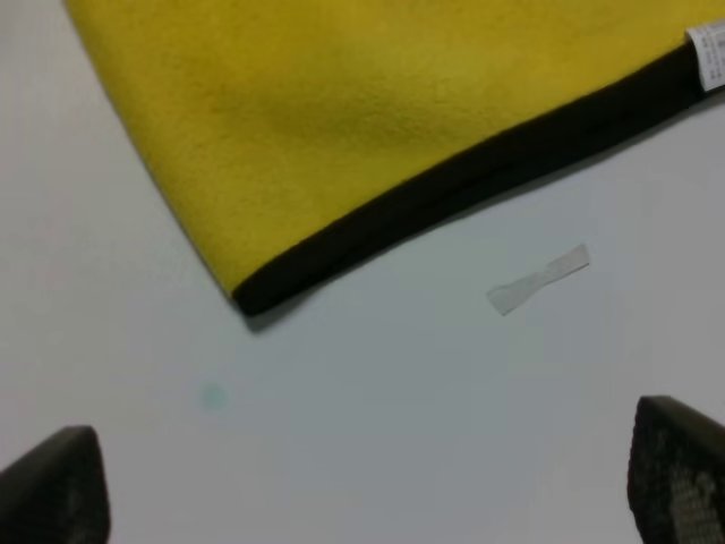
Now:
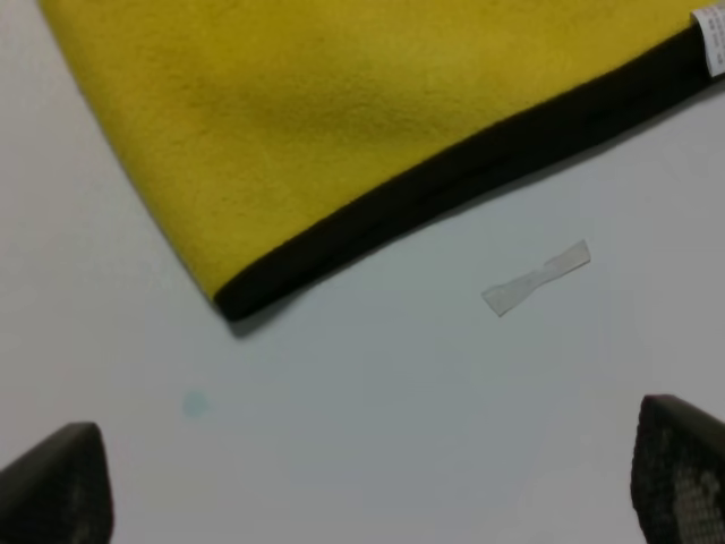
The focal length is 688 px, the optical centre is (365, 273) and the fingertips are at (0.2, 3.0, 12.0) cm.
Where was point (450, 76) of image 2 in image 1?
[458, 87]
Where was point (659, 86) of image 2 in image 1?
[656, 100]
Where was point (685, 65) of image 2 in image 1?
[681, 80]
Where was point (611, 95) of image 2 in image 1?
[610, 108]
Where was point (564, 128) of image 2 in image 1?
[566, 138]
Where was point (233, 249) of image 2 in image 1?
[252, 248]
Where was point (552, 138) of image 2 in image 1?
[554, 147]
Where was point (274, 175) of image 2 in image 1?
[291, 178]
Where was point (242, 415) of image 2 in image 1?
[258, 406]
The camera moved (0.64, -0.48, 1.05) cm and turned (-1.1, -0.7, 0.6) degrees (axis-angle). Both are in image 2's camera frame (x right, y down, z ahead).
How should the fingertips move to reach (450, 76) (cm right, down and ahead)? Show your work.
Same point in image 1: (458, 87)
Lens distortion: small
With the camera's turn undone = (458, 87) rotated by (1.1, 0.7, -0.6) degrees = (465, 71)
Parallax in x = 465 - 450 = 15 px
Pixels from centre = 465 - 365 = 100 px
Depth = (focal length * move right - pixels from centre * move ahead) / parallax = (688 * 0.64 - 100 * 1.05) / 15 = (440.32 - 105) / 15 = 335.32 / 15 = 22.4 cm
Right of the camera = (x - centre x) * depth / focal length = (450 - 365) * 22.4 / 688 = 2.8 cm
Down from the camera = (y - centre y) * depth / focal length = (76 - 273) * 22.4 / 688 = -6.4 cm
Offset = (right, down, depth) - fingertips = (2.8, -6.4, 22.4) - (0.2, 3.0, 12.0) = (2.6, -9.4, 10.4) cm
Between the fingers? no
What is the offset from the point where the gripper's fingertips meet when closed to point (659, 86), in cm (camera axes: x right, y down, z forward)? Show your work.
Same point in image 1: (656, 100)
Lens distortion: small
With the camera's turn undone = (656, 100) rotated by (1.1, 0.7, -0.6) degrees = (666, 82)
Parallax in x = 666 - 659 = 7 px, too small to triangulate
Estimated depth ≈ 21.8 cm
Right of the camera ≈ 9.2 cm
Down from the camera ≈ -5.8 cm
Offset = (right, down, depth) - fingertips = (9.2, -5.8, 21.8) - (0.2, 3.0, 12.0) = (9.0, -8.8, 9.8) cm
Between the fingers? no
